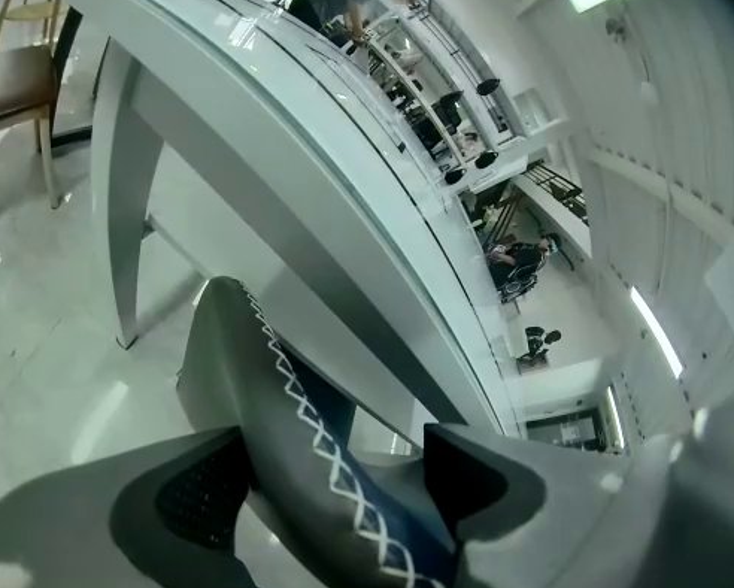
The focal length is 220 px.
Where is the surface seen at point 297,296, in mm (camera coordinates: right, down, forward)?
(-95, 2, 299)

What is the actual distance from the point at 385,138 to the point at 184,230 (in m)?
0.221

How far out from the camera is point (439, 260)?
10.9cm

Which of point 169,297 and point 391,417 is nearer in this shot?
point 391,417

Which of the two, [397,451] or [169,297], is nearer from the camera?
[169,297]

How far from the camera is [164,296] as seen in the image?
1.849 feet

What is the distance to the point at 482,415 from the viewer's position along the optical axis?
11.6 centimetres

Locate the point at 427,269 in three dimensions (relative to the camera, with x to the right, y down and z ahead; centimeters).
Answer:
(2.4, -1.0, 8.8)

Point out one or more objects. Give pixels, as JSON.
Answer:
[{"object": "backrest", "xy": [315, 439]}]

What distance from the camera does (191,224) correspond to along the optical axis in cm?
20.6

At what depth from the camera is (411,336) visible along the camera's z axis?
0.298 ft

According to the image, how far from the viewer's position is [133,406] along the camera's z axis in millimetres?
375

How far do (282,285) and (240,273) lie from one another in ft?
0.194

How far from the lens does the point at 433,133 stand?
9.289ft

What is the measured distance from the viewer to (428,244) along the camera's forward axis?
0.104 m

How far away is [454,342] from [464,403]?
49mm

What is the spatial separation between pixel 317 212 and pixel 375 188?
2.3cm

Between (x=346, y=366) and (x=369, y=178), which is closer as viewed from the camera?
(x=369, y=178)
